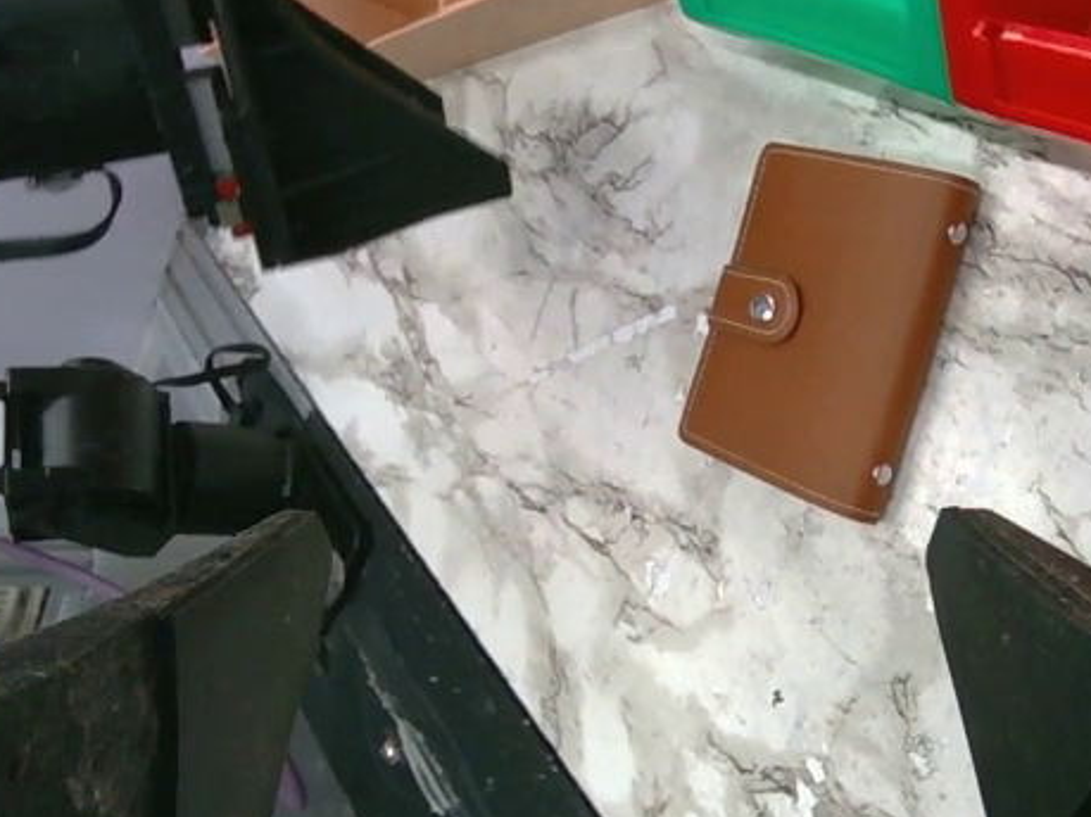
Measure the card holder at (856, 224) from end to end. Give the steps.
Physical size ≈ 10.3 cm
Opposite edges: (775, 484), (875, 160)
Size in the image = √((875 - 775)² + (484 - 160)²) = 339 px
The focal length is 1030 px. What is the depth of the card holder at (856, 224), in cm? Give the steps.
Distance = focal length · physical size / size in the image = 1030 · 10.3 / 339 = 31.3 cm
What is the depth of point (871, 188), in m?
0.307
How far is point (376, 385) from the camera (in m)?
0.542
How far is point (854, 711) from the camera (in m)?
0.312
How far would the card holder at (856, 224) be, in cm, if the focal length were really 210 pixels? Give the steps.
Distance = focal length · physical size / size in the image = 210 · 10.3 / 339 = 6.4 cm
